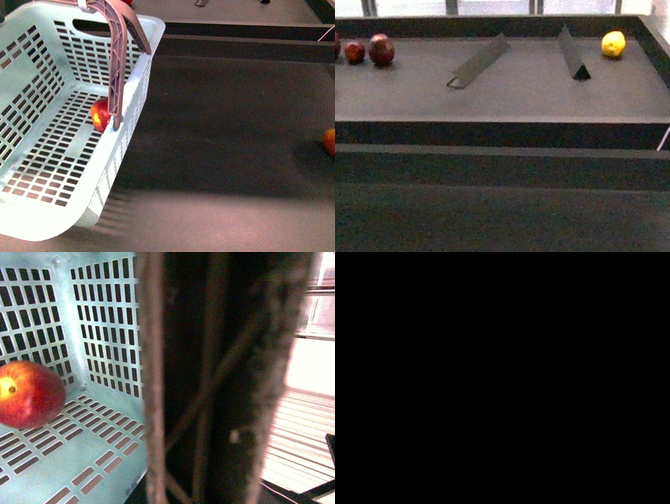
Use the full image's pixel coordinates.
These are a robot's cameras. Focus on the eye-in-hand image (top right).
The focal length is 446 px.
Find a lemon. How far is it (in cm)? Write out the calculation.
Pixel: (612, 43)
Edge pixels: (613, 30), (613, 58)
Size in pixels = 58 - 30 = 28 px
Physical size ~ 8.3 cm
Depth = focal length * physical size / size in pixels = 446 * 8.3 / 28 = 132.2 cm
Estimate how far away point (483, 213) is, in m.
0.750
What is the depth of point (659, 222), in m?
0.719
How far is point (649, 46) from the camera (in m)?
1.310
